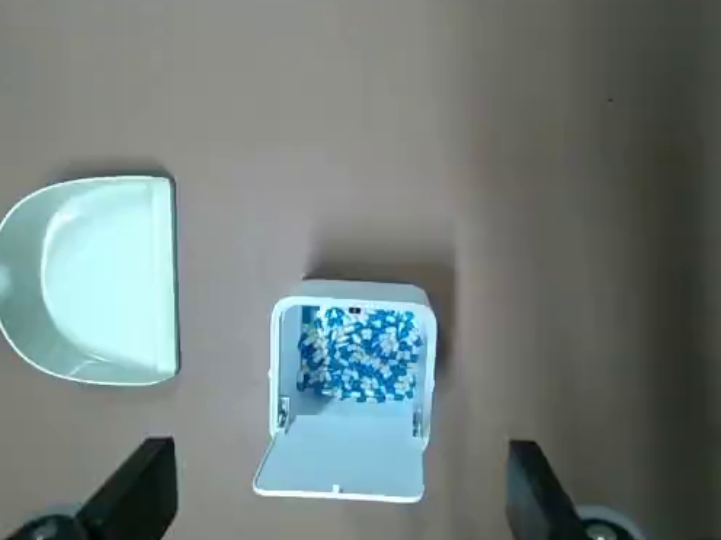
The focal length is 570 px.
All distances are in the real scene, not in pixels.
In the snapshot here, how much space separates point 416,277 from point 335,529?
31.9cm

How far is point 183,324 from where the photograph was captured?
0.645 m

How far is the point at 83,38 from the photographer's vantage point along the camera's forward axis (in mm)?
601

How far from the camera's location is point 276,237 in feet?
2.038

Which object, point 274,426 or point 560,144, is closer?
point 274,426

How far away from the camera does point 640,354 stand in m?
0.614

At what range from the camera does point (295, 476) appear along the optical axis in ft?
1.464

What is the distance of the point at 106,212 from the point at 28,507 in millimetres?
381

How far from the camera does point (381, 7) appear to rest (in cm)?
57.5

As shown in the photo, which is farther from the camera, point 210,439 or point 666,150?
point 210,439

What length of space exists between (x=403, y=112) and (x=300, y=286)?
212 mm

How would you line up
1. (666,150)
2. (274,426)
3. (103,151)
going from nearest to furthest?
(274,426) < (666,150) < (103,151)

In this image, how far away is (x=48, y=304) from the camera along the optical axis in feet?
2.142

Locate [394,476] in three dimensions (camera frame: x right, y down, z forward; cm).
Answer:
(2.7, 16.6, 45.1)

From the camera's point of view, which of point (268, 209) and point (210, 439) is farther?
point (210, 439)

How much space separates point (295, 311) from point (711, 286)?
446 mm

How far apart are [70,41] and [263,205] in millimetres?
268

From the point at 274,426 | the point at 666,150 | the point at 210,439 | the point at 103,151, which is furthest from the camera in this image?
the point at 210,439

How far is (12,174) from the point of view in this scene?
63.1 centimetres

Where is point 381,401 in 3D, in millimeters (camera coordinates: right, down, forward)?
(24, 147, 633)

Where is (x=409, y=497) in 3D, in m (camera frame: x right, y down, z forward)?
(0.037, 0.172, 0.425)

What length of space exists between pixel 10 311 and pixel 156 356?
159mm

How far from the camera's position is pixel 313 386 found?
63.7cm
